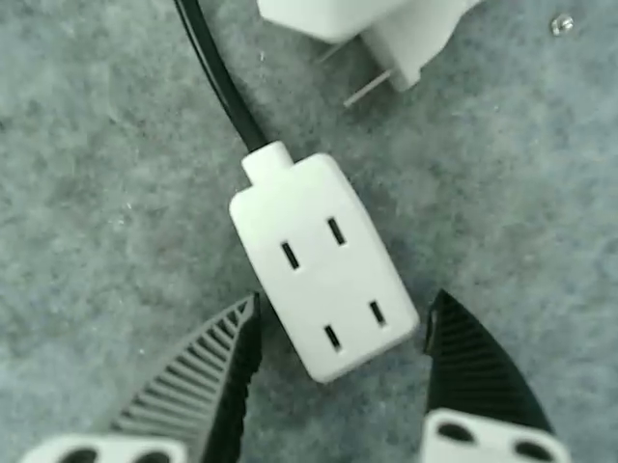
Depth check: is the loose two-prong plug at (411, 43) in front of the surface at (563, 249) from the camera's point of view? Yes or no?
Yes.
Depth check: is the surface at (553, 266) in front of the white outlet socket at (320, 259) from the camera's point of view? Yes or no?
No.
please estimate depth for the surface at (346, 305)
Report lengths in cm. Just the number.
8.3
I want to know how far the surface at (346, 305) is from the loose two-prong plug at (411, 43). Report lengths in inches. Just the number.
2.1
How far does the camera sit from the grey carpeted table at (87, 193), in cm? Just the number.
9.1
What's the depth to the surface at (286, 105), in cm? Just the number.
9.4
